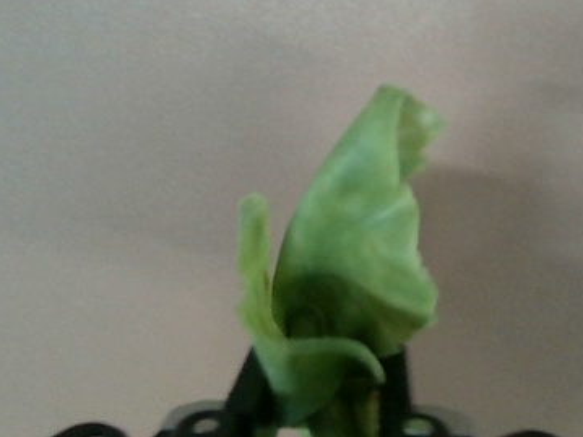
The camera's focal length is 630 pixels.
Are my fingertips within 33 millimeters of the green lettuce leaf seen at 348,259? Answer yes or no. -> No
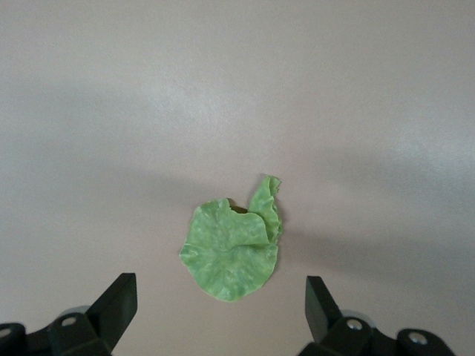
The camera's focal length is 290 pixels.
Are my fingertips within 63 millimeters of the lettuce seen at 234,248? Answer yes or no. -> No
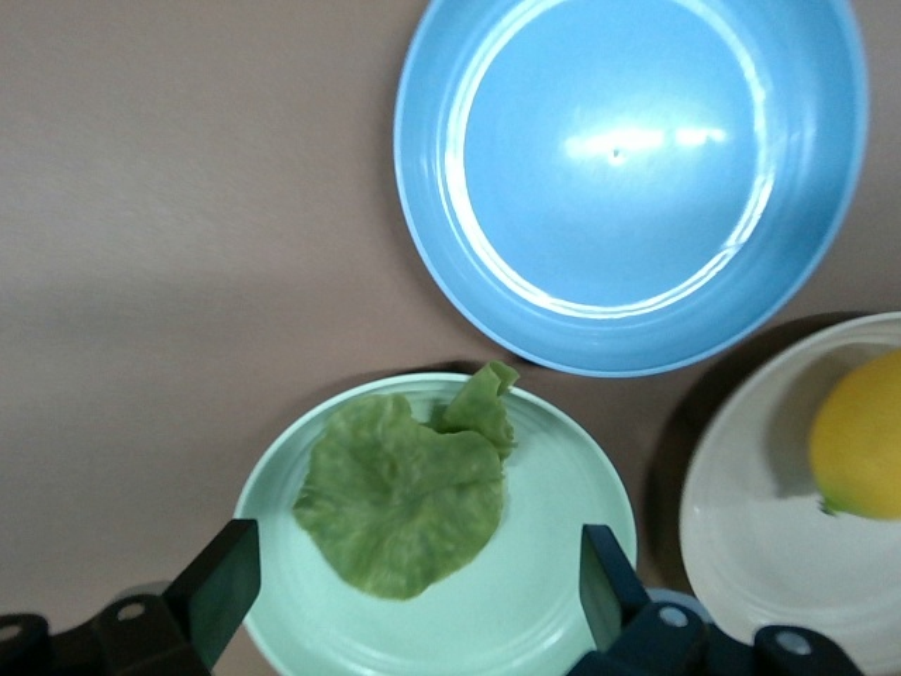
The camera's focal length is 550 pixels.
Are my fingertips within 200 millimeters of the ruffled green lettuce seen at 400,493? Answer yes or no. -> Yes
